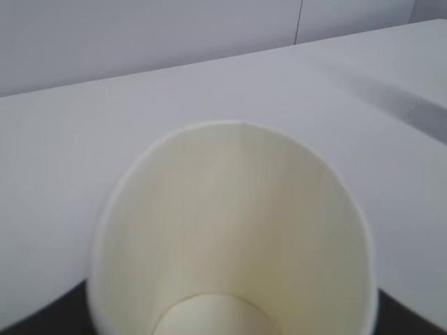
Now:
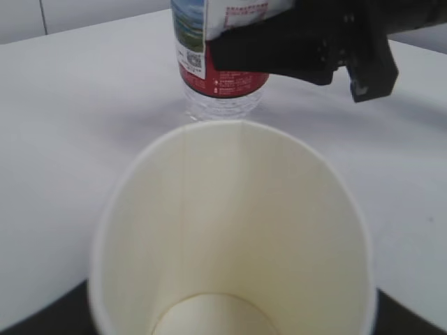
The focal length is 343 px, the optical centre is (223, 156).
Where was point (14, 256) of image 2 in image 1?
[383, 225]
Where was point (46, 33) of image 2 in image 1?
[294, 42]
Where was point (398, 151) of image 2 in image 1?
out of view
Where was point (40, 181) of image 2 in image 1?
[368, 168]
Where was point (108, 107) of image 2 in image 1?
[390, 113]
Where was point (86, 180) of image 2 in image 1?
[407, 175]
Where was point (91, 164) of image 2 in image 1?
[404, 162]
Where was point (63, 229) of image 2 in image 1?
[412, 214]
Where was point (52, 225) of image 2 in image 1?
[400, 208]
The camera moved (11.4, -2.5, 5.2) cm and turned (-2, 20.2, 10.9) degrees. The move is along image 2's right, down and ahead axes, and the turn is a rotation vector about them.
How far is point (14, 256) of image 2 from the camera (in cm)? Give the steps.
In image 1: (383, 225)
Lens distortion: small
Without the rotation = (383, 225) rotated by (2, -20.2, -10.9) degrees = (260, 189)
Shift in x = 260 - 14 = 246 px
Pixels from centre = 260 - 223 = 37 px
Depth = (focal length × move right - pixels from centre × move ahead) / shift = (343 × 11.4 - 37 × 5.2) / 246 = (3910.2 - 192.4) / 246 = 3717.8 / 246 = 15.1 cm
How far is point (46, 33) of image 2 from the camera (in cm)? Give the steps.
In image 1: (294, 42)
Lens distortion: small
Without the rotation = (294, 42) rotated by (2, -20.2, -10.9) degrees = (148, 28)
Shift in x = 148 - 46 = 102 px
Pixels from centre = 148 - 223 = -75 px
Depth = (focal length × move right - pixels from centre × move ahead) / shift = (343 × 11.4 - (-75) × 5.2) / 102 = (3910.2 - (-390)) / 102 = 4300.2 / 102 = 42.2 cm
